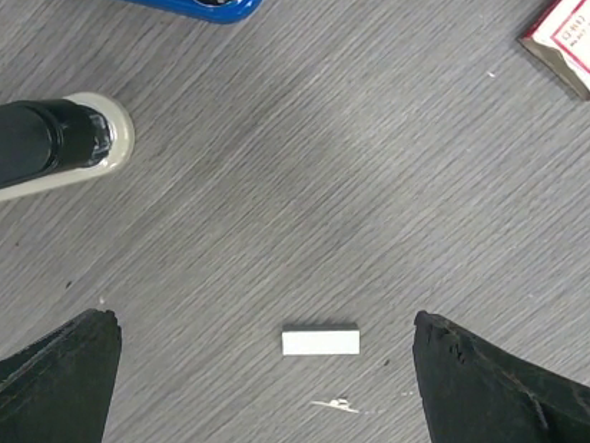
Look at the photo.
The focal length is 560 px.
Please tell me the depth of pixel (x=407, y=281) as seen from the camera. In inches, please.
10.3 inches
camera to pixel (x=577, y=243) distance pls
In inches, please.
10.2 inches
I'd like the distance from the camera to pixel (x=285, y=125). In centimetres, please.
25.0 centimetres
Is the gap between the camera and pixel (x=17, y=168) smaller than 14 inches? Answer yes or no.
yes
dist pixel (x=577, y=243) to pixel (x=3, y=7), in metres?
0.275 metres
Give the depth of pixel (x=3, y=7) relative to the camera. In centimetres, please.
24.2 centimetres
